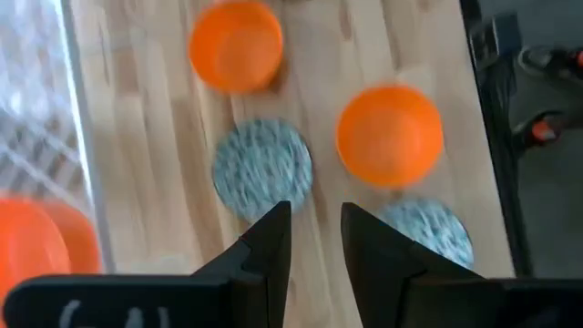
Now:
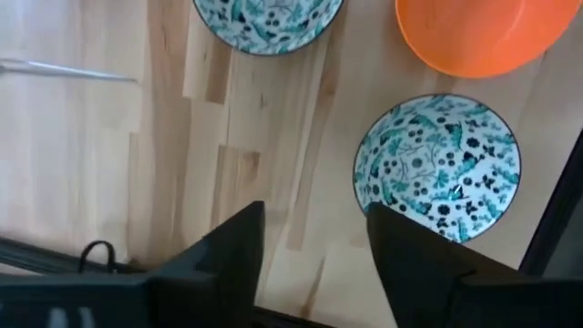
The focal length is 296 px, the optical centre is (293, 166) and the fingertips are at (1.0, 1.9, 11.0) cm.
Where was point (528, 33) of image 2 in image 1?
[427, 147]
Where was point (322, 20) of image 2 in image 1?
[303, 184]
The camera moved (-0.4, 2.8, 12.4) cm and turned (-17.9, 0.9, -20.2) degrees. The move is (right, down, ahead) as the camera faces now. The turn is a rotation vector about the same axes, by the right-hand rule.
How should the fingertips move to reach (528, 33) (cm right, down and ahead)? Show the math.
Same point in image 1: (427, 147)
Lens distortion: small
With the camera's turn undone = (427, 147) rotated by (17.9, -0.9, 20.2) degrees = (442, 102)
Disparity in x = 442 − 528 = -86 px
Pixels from centre = 442 − 293 = 149 px
Depth = (focal length × move right − pixels from centre × move ahead) ÷ disparity = (296 × (-0.4) − 149 × 12.4) ÷ (-86) = (-118.4 − 1847.6) ÷ (-86) = -1966 ÷ (-86) = 22.9 cm
Right of the camera ≈ 18.4 cm
Down from the camera ≈ -10.5 cm
Offset = (right, down, depth) − fingertips = (18.4, -10.5, 22.9) − (1.0, 1.9, 11.0) = (17.4, -12.4, 11.9) cm
Would closing now pinch that exact spot? no
